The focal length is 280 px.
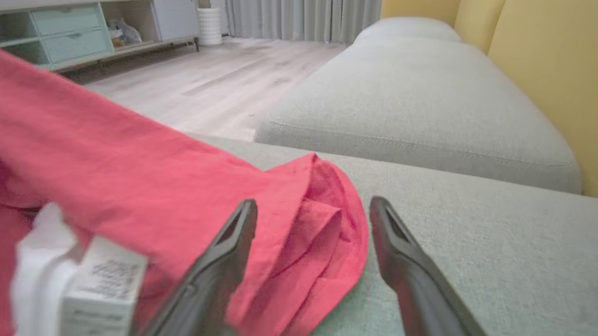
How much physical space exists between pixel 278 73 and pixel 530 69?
5.503ft

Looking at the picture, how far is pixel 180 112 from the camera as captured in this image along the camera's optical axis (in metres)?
1.459

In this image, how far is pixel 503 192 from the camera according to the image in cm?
25.9

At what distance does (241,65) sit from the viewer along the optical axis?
2375 millimetres

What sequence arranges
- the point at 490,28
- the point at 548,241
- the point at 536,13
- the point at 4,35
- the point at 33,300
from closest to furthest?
the point at 33,300 < the point at 548,241 < the point at 536,13 < the point at 490,28 < the point at 4,35

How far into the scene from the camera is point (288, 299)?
143mm

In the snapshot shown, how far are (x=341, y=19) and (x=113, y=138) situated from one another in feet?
11.568

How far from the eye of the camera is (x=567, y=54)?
54.9 cm

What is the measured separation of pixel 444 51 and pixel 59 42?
6.940 ft

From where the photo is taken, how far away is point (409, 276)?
68mm

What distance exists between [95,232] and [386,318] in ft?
0.499

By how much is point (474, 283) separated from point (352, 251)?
7.5 centimetres

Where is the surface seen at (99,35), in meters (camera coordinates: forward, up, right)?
(1.932, 0.888, -1.338)

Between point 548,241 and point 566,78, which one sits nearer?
point 548,241

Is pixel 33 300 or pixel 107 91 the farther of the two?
pixel 107 91

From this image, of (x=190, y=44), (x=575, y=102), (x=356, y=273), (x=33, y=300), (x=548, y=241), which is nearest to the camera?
(x=33, y=300)

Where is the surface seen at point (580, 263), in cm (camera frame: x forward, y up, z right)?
(17.2, -6.5, 19.2)

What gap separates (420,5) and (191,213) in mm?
2616

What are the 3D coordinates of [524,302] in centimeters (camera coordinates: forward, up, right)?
(14.8, -7.7, 13.0)

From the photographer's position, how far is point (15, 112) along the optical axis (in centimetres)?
14.9

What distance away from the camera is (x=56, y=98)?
0.166m

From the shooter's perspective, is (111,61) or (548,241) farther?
(111,61)

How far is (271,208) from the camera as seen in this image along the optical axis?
0.171 meters
